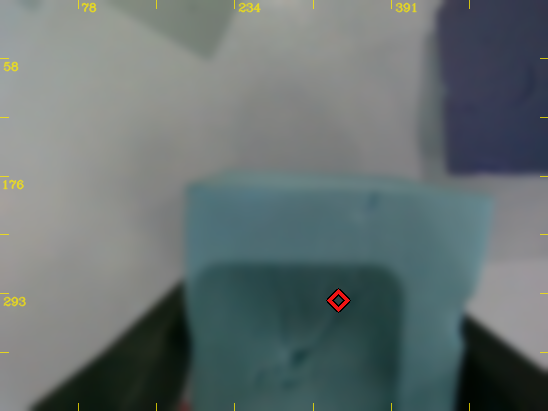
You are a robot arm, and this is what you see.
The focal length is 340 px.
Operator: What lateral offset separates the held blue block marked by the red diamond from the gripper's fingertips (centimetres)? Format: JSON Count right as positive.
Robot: {"right_cm": 0.5}
